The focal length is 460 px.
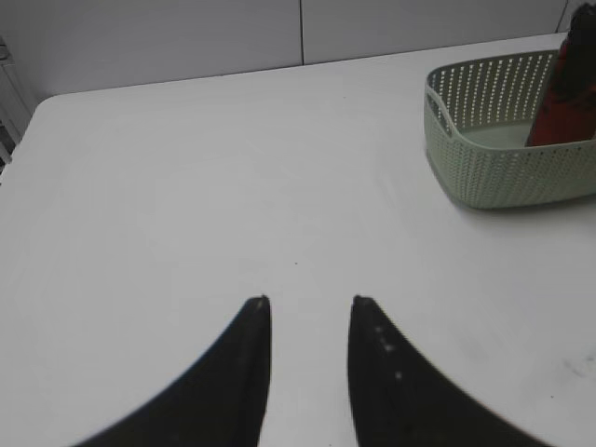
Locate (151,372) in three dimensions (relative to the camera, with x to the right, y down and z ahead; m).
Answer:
(-0.110, 0.123, 0.345)

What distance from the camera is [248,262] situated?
1.361ft

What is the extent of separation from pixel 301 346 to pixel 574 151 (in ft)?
0.894

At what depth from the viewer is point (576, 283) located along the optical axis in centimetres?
39.0

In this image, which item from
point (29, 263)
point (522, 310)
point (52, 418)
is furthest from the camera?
point (29, 263)

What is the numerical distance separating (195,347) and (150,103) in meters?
0.381

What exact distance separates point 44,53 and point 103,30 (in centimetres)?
8.7

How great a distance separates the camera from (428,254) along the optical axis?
0.413 m

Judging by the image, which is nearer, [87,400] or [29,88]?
[87,400]

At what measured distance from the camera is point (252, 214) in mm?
457

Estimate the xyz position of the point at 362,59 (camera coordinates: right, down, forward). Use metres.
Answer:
(0.098, -0.226, 0.696)

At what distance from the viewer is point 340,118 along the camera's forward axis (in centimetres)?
57.4

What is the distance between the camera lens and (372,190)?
0.475 meters

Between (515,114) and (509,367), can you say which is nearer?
(509,367)

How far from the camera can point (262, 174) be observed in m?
0.502

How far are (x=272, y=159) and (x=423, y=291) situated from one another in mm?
227

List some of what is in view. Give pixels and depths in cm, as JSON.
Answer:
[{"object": "can", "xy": [559, 102], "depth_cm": 41.5}, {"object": "basket", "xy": [484, 177], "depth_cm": 40.1}]

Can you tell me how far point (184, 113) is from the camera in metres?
0.600
